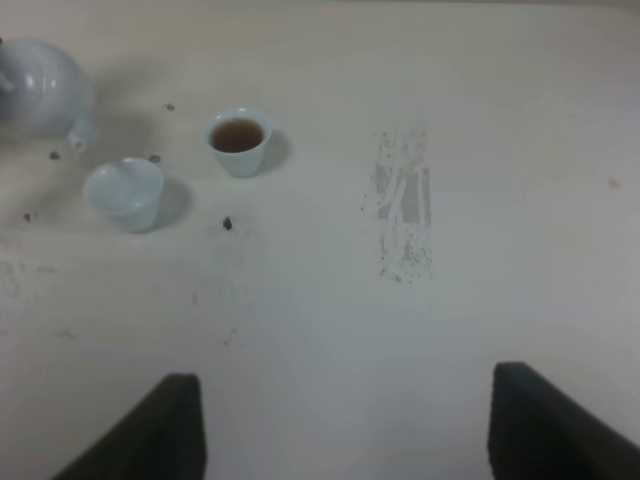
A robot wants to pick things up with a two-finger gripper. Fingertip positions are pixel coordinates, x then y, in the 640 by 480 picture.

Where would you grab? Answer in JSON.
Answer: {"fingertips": [[80, 225], [183, 194]]}

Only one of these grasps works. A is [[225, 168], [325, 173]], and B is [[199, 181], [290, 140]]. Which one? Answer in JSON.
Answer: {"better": "B", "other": "finger_hits_object"}

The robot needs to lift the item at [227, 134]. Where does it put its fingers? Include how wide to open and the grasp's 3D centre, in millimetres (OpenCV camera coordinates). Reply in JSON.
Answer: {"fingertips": [[201, 166], [278, 141]], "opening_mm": 69, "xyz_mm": [-68, -73, 511]}

